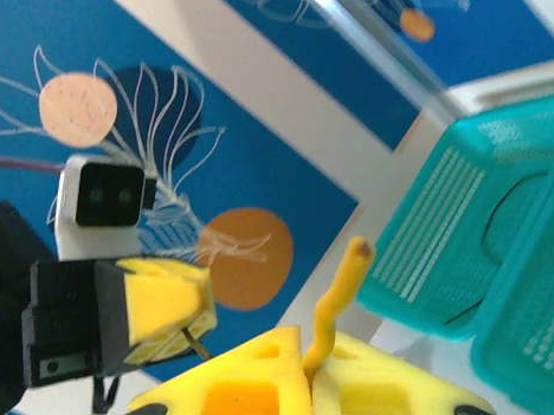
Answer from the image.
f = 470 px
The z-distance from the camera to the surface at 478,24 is 24.2 in.
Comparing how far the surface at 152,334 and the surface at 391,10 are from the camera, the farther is the surface at 391,10.
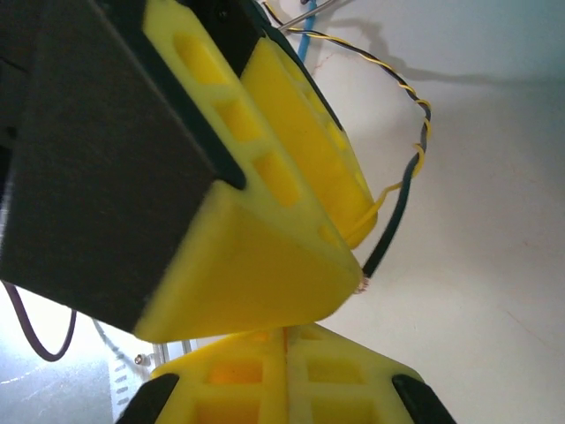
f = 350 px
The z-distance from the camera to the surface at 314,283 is 2.4 in.
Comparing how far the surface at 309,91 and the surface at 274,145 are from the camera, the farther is the surface at 309,91.
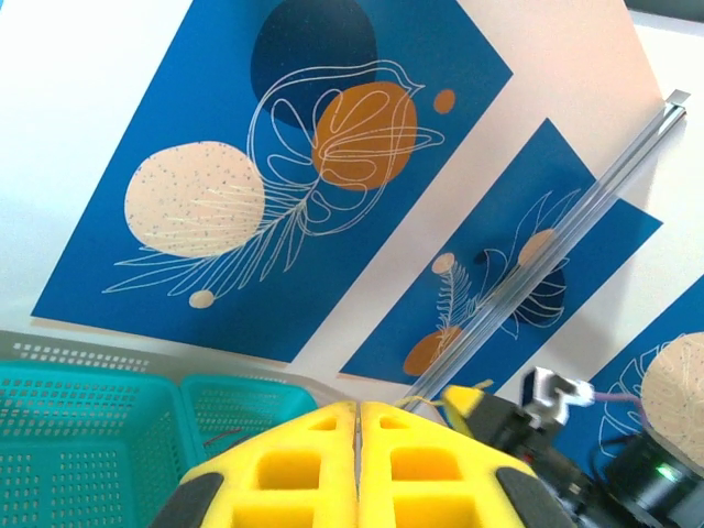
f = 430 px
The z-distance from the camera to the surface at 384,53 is 21.2 in.
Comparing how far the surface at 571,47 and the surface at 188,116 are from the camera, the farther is the surface at 571,47.
